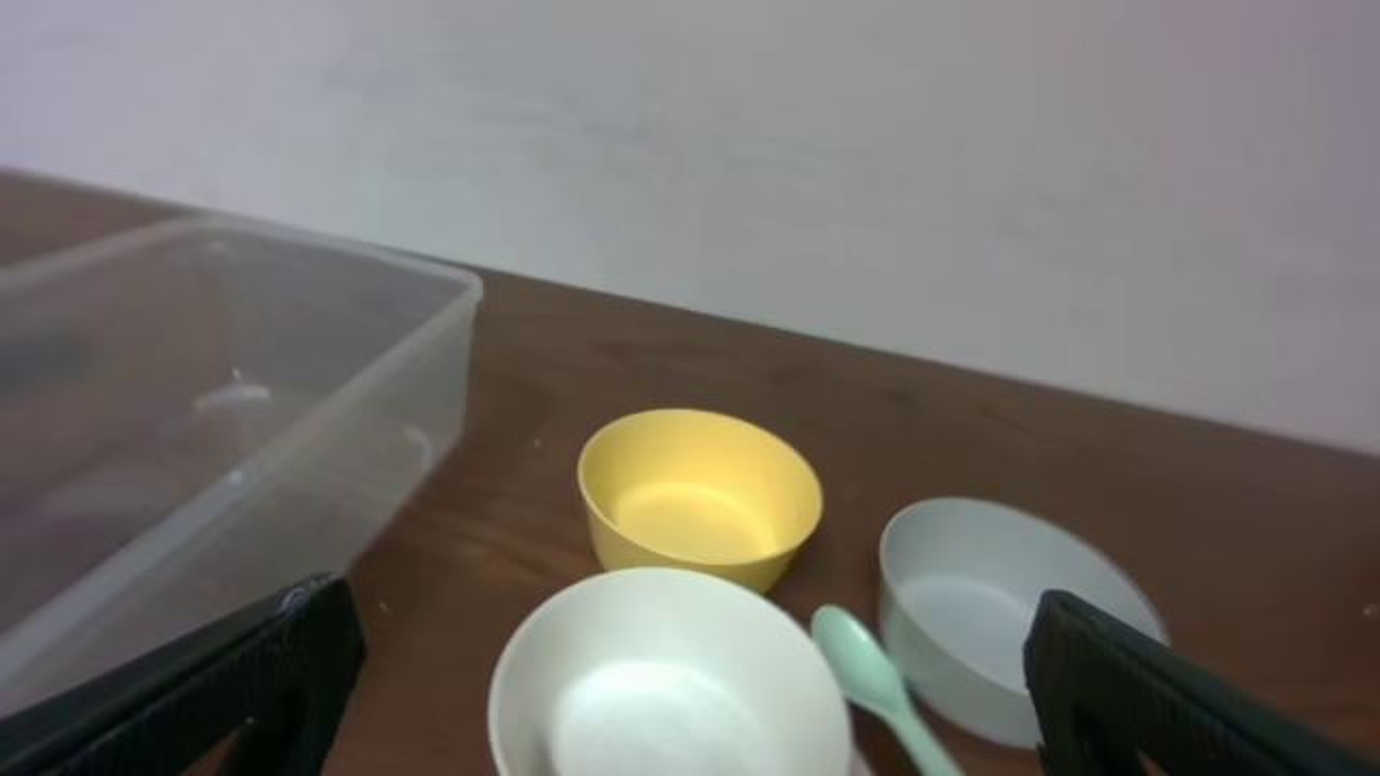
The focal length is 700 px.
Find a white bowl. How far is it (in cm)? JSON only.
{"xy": [663, 680], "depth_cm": 28.5}
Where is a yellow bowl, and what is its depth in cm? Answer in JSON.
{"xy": [701, 494], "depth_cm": 39.7}
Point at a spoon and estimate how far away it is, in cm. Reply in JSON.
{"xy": [859, 664], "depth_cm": 30.6}
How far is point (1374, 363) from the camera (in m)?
0.521
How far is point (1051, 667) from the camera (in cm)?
8.8
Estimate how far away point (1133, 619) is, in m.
0.308
